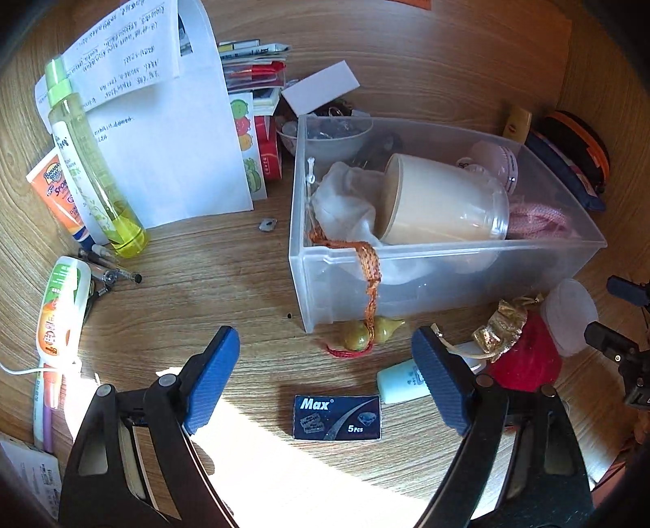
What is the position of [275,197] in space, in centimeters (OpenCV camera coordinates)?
(-5.0, -6.6, 24.3)

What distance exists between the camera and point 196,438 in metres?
0.111

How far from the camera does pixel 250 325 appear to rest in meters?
0.161

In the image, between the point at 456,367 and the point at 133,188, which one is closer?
the point at 456,367

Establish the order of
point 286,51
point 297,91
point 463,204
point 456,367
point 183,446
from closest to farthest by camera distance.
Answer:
point 183,446 → point 456,367 → point 463,204 → point 286,51 → point 297,91

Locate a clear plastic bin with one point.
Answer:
(447, 276)

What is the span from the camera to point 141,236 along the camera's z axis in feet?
0.669

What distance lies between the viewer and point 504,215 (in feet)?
0.359

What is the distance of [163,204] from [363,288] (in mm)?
213

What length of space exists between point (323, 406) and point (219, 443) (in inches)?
2.76

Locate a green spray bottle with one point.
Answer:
(94,162)

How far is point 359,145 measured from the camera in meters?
0.226

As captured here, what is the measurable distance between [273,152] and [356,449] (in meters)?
0.242

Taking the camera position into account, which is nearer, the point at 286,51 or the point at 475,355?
the point at 475,355

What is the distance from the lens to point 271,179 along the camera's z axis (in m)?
0.238

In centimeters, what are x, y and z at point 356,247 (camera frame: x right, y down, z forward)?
(1.3, -0.6, 10.1)

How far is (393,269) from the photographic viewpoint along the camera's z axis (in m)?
0.111

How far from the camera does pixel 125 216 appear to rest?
177 mm

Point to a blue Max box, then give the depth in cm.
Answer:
(336, 416), 11.7 cm

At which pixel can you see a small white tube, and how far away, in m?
(400, 382), 0.123 m

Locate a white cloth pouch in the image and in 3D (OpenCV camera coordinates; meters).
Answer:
(345, 202), at (0.012, -0.035, 0.143)

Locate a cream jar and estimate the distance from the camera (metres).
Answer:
(442, 202), 0.113 metres

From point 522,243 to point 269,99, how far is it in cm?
21.4
